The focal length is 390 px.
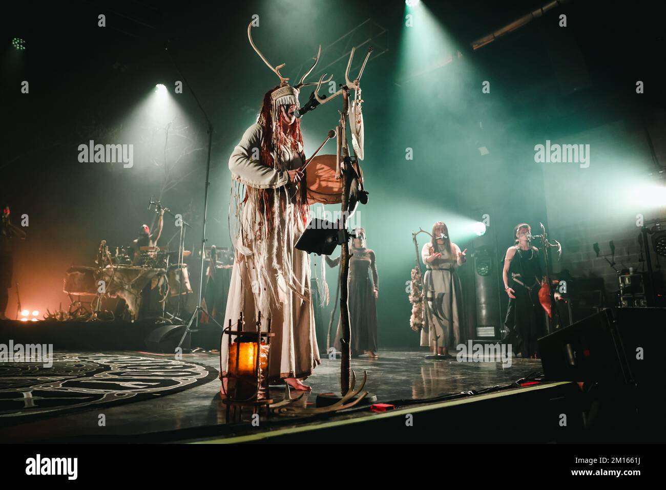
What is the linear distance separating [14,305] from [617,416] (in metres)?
8.52

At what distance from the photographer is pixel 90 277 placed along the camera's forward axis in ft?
23.2

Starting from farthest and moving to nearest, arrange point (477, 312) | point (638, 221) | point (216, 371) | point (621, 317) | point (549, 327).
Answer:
1. point (477, 312)
2. point (638, 221)
3. point (549, 327)
4. point (216, 371)
5. point (621, 317)

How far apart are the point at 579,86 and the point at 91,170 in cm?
981

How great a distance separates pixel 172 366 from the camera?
364 cm

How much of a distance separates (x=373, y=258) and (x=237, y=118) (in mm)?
5115

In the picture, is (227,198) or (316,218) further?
(227,198)

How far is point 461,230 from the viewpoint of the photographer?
9.27 meters

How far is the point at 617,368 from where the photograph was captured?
7.25 ft

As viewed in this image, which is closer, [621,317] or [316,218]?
[316,218]

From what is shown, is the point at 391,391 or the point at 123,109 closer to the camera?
the point at 391,391

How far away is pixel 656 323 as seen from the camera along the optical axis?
243 centimetres

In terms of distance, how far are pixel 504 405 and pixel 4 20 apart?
968cm

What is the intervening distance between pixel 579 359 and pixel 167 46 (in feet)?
26.8

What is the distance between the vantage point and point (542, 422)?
244 centimetres

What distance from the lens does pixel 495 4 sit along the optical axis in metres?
7.00

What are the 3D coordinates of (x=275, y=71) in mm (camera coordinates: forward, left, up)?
(2512, 370, 1124)

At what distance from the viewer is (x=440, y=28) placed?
7641mm

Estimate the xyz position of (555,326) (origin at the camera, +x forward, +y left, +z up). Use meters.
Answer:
(5.44, -3.12, -1.15)

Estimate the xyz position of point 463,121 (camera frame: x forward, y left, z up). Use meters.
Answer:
(8.85, -2.97, 2.81)

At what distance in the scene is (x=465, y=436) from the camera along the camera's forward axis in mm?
2006

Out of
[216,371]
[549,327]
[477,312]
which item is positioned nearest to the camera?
[216,371]

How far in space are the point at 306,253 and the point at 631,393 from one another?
2057 mm
